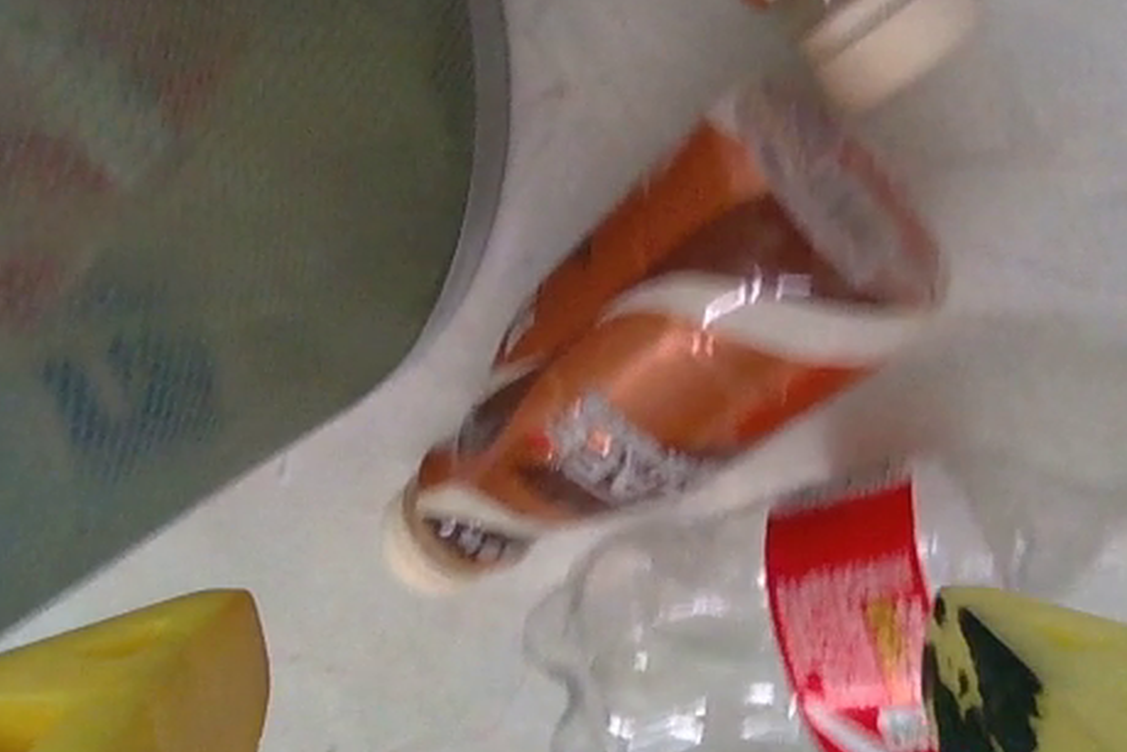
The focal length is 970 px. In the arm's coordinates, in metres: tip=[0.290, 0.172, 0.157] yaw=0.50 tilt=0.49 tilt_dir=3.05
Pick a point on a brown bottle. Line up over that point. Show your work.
Brown bottle: at (689, 322)
Where the gripper would land: (790, 386)
Error right in the picture ≈ -0.017 m
Error up in the picture ≈ 0.010 m
Picture right, in the arm's axes = (cos(yaw), sin(yaw)) = (cos(0.50), sin(0.50)) = (0.878, 0.479)
Picture up, in the arm's axes = (-sin(yaw), cos(yaw)) = (-0.479, 0.878)
Move = error right * picture right + error up * picture up = -0.017 * (0.878, 0.479) + 0.010 * (-0.479, 0.878) = (-0.020, 0.001) m
Goal = tip + move = (0.290, 0.172) + (-0.020, 0.001) = (0.270, 0.173) m
Length of the move = sqrt((-0.020)^2 + 0.001^2) = 0.02002 m
Lined up already (within 0.02 m)? 0.02002 >= 0.02, so no
